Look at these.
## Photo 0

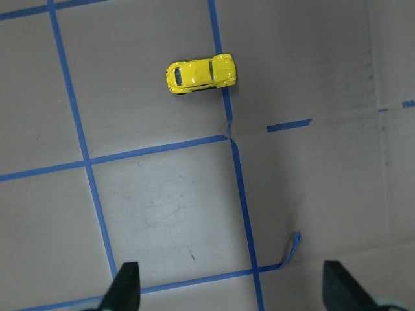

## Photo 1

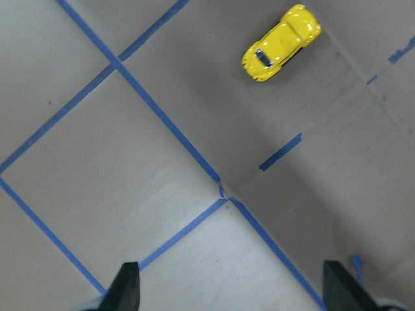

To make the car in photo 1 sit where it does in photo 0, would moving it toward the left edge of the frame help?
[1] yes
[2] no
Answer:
1
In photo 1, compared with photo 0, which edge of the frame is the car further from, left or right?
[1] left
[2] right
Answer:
1
